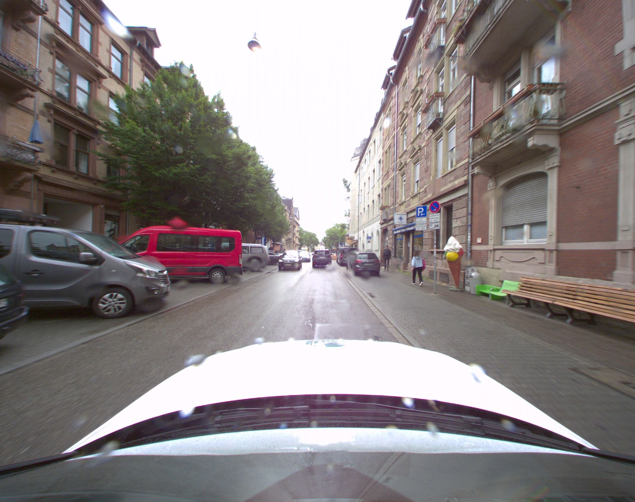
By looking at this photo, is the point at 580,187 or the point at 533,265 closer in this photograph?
the point at 580,187

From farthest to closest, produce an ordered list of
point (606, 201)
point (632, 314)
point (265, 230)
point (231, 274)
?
point (265, 230)
point (231, 274)
point (606, 201)
point (632, 314)

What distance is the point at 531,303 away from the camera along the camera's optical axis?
6.35 m

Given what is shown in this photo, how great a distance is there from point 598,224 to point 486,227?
11.3 feet

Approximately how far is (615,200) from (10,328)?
10.4 meters

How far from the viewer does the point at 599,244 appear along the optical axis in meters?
4.88

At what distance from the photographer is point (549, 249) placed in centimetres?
593

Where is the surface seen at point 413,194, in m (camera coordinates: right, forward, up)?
(5.81, 15.09, 3.43)

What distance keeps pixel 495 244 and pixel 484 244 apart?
0.49 meters

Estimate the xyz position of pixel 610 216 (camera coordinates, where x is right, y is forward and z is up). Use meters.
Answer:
(5.74, 4.72, 0.65)

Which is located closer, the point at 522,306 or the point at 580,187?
the point at 580,187

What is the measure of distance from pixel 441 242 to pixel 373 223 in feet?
52.7

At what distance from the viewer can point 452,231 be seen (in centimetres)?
1021

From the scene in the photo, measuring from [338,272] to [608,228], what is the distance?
42.5 ft

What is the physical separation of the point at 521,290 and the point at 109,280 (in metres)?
10.1

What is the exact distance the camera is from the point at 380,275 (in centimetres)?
1421

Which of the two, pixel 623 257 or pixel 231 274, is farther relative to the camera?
pixel 231 274

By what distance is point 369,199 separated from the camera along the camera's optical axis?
98.7ft

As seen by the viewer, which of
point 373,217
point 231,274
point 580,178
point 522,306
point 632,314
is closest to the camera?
point 632,314

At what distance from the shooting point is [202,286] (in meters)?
9.96

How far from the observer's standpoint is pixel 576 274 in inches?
209

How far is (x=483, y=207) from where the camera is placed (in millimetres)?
8444

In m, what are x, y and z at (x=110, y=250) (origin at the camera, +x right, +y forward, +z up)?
(-4.81, 5.41, -0.03)
